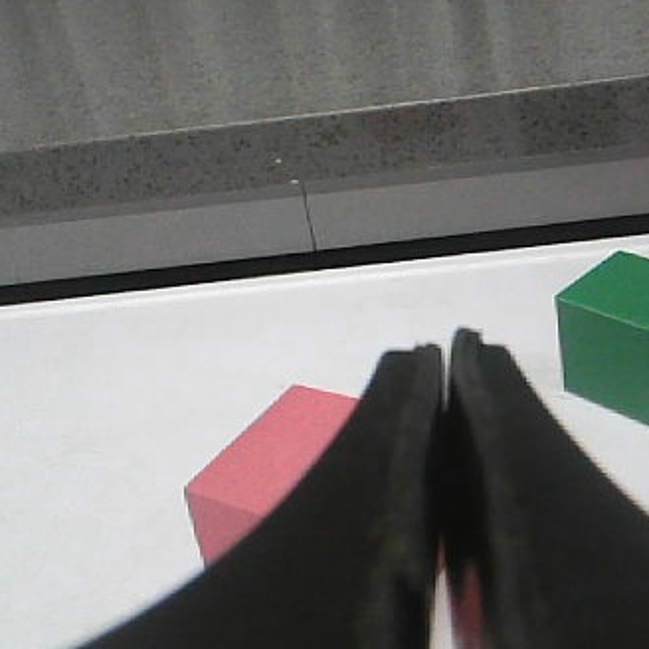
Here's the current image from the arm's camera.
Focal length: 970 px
how far sideways is the green cube seen at (638, 333) from the tool tip

right by 8.1 centimetres

